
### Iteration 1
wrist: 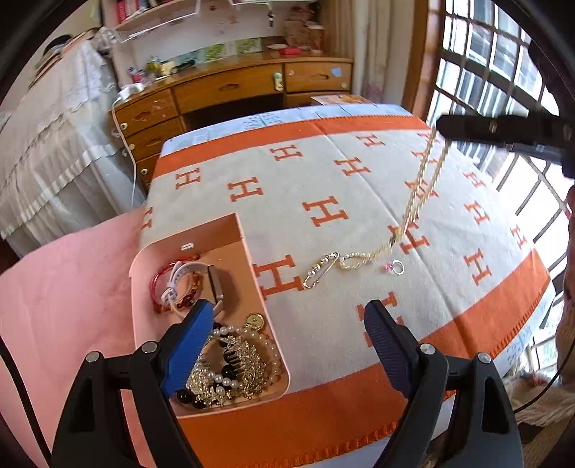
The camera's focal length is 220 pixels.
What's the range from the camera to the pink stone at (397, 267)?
I'd say 22.9 cm.

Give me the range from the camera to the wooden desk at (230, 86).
Looks like 76.4 cm.


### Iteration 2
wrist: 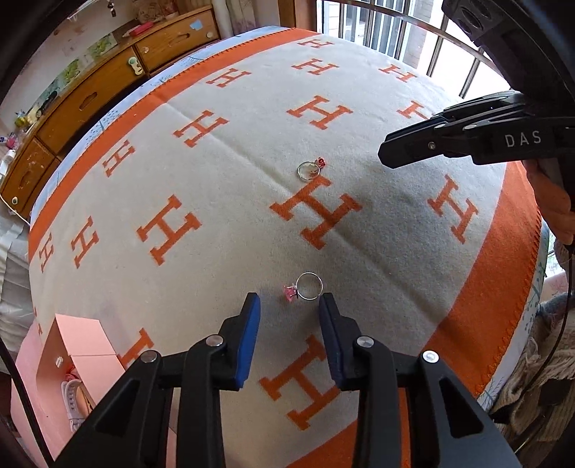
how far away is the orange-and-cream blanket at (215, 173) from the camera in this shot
16.6 cm or so.

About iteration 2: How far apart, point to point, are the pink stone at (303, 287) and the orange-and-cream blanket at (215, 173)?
I'd say 11.2 cm.

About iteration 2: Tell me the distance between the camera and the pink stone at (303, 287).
13.2 cm or so.

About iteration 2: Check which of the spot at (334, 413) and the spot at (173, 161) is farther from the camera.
The more distant is the spot at (173, 161).

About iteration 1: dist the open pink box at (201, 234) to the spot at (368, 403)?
About 23.9 cm, straight-line.

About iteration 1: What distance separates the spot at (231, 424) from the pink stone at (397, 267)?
23.8 cm

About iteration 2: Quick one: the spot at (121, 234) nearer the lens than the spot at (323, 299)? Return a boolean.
false

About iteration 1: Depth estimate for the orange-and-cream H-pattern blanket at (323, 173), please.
The orange-and-cream H-pattern blanket at (323, 173) sits about 32.2 cm away.

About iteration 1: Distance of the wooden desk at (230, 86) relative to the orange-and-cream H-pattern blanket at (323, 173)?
~78.6 cm

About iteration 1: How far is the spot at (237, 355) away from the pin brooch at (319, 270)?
12.0 cm or so.

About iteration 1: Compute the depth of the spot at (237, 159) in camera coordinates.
I'd estimate 35.6 cm.

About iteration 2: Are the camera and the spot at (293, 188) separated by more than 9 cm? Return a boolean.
true

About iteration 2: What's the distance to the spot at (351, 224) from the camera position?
It's roughly 14.2 cm from the lens.

